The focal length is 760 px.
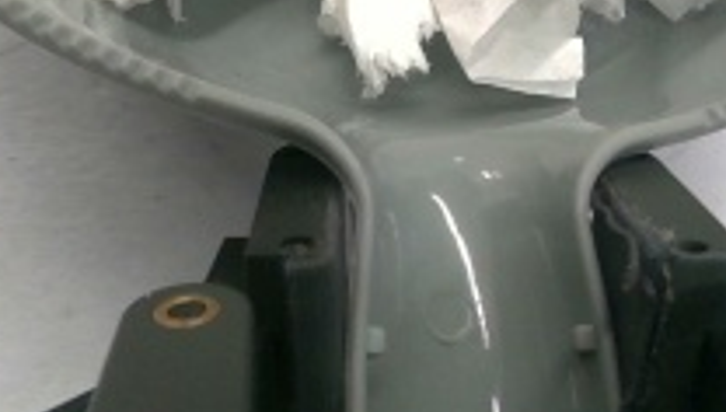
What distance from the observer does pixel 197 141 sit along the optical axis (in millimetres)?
146

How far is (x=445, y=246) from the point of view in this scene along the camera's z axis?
9.8cm

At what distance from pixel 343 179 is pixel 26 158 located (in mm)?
72

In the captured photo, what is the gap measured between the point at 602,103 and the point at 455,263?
40 mm

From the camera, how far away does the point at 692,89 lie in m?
0.11

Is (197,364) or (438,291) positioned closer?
(197,364)

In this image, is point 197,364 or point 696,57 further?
point 696,57

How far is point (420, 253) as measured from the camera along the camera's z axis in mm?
98

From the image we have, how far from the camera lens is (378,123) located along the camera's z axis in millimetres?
115

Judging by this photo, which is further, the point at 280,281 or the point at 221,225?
the point at 221,225

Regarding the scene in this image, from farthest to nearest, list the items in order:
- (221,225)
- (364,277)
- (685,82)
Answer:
1. (221,225)
2. (685,82)
3. (364,277)

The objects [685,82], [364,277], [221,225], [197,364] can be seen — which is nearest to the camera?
[197,364]

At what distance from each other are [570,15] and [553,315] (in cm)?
5.0

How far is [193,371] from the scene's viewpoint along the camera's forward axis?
69 mm

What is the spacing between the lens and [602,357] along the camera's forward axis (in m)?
0.09

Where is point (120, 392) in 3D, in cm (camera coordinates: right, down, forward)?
(-2.1, 1.6, 6.6)

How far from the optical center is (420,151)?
106 mm

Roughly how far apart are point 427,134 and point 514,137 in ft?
0.04

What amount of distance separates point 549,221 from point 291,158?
36mm

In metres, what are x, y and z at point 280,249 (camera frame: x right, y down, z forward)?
(-0.009, 0.005, 0.082)

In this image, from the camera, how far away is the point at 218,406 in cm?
6.4

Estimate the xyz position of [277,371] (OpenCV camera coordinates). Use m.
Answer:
(-0.009, 0.018, 0.083)
